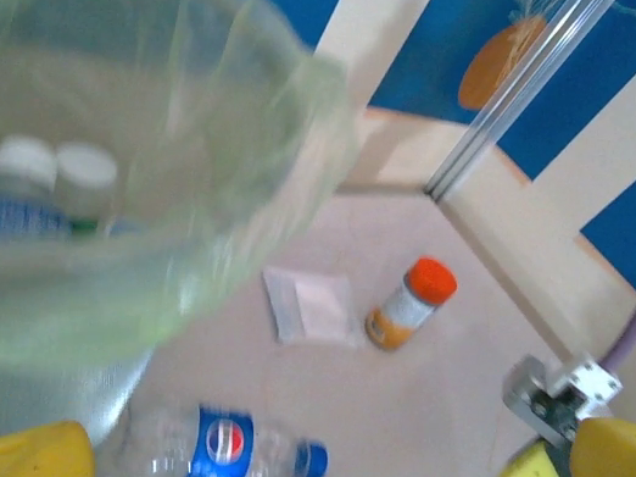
In a nearest-first ordering of the white cap @ (x=27, y=157) and the orange-capped jar @ (x=428, y=284) by distance from the camera, would placing the orange-capped jar @ (x=428, y=284) first be wrong or correct?
[A] correct [B] wrong
[B] wrong

If the image were displayed upside down on a monitor, which of the Pepsi bottle @ (x=206, y=447) or the orange-capped jar @ (x=428, y=284) would a viewer see further up the screen?
[A] the orange-capped jar [B] the Pepsi bottle
[B] the Pepsi bottle

After turning this image a quarter turn counterclockwise, is the orange-capped jar @ (x=428, y=284) above or below the white cap @ (x=27, y=157)?
[A] above [B] below
[A] above

If a torch held at the camera lights two identical objects, which ends up lit more weakly, the orange-capped jar @ (x=428, y=284) or the Pepsi bottle @ (x=206, y=447)?
[A] the Pepsi bottle [B] the orange-capped jar
[B] the orange-capped jar

Of the orange-capped jar @ (x=428, y=284) and the white cap @ (x=27, y=157), how many sit further right in the photo than the white cap @ (x=27, y=157): none or one?
[A] none [B] one
[B] one

Cutting away the image from the bottom up, is the orange-capped jar @ (x=428, y=284) gone before the white cap @ (x=27, y=157)?
[A] yes [B] no
[A] yes

